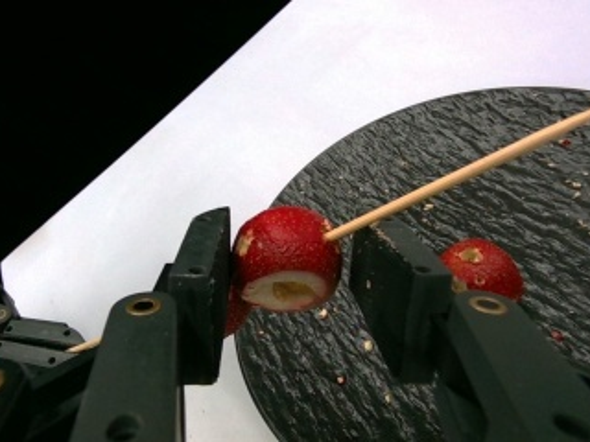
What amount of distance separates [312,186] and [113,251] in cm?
21.2

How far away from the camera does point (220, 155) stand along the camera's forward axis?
1.223ft

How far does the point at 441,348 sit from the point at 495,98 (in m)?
0.191

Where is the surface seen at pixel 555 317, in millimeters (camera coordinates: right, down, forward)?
(95, 35, 154)

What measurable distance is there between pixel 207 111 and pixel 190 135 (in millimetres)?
40

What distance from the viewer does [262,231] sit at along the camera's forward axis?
9.4 cm

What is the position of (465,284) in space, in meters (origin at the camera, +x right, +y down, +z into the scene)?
(0.061, 0.023, 0.148)

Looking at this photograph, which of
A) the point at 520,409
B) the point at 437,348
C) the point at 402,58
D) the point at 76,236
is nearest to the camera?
the point at 520,409

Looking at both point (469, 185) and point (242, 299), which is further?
point (469, 185)

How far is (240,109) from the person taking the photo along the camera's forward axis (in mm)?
415

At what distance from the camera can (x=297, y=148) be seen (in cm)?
32.0

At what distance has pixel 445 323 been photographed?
0.072 meters

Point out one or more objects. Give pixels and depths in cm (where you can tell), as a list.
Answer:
- plate [517,185]: 19.4 cm
- skewer [482,166]

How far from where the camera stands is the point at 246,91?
43.8 centimetres

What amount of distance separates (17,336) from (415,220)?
0.203 metres

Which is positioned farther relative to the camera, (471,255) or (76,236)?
(76,236)

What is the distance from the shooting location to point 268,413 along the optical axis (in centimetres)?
16.7

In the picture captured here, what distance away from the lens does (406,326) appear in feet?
0.249
